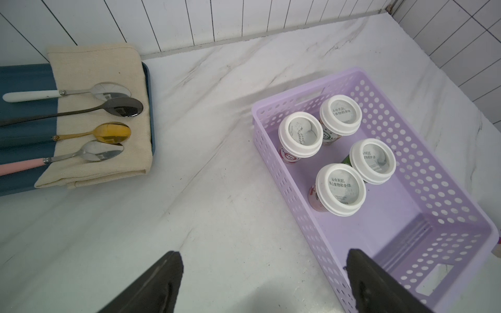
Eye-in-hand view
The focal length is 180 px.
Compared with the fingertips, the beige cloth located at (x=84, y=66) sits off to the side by 12 in left.
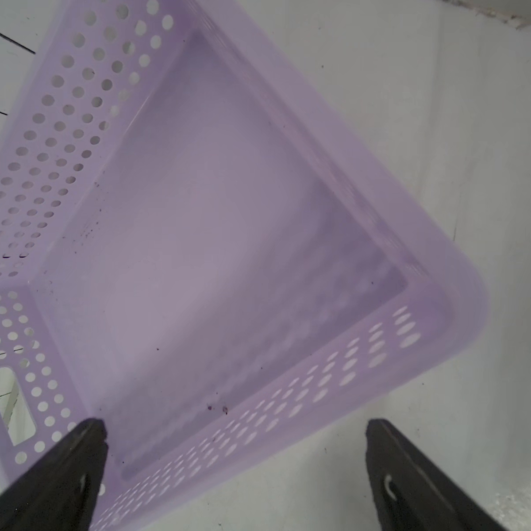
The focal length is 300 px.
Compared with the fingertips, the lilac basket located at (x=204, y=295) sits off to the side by 1 in left.
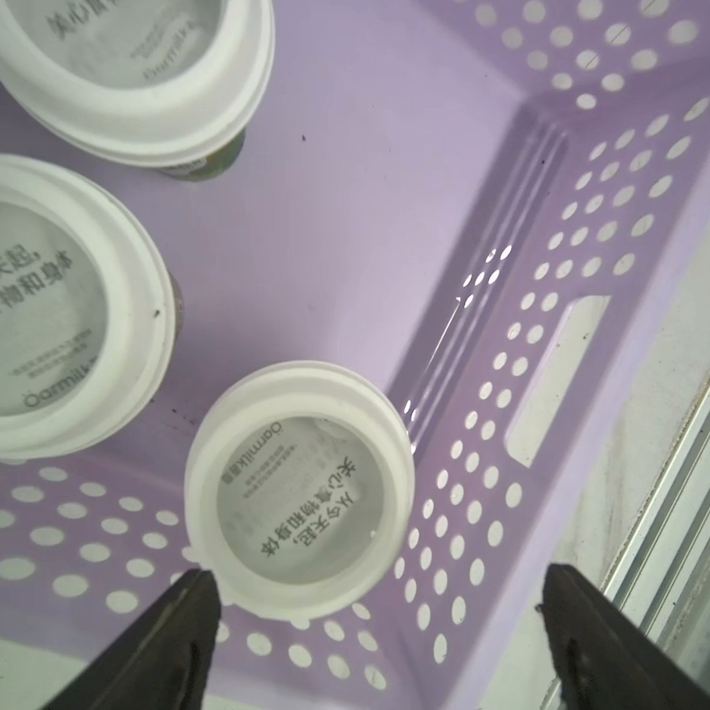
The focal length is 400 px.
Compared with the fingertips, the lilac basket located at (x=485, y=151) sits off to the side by 2 in right.
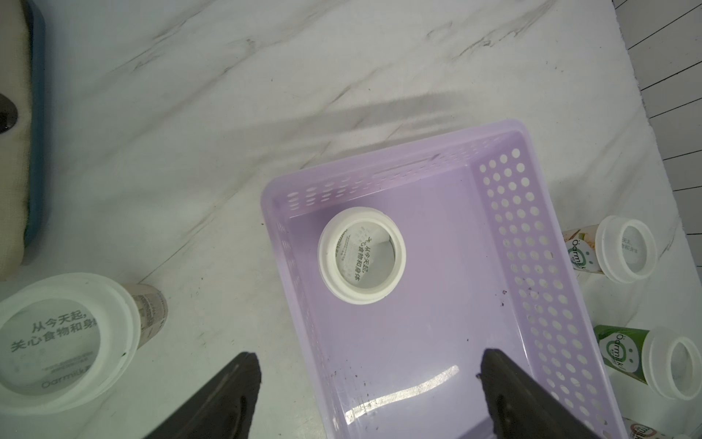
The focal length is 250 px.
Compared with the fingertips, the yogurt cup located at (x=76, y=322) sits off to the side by 7 in left.
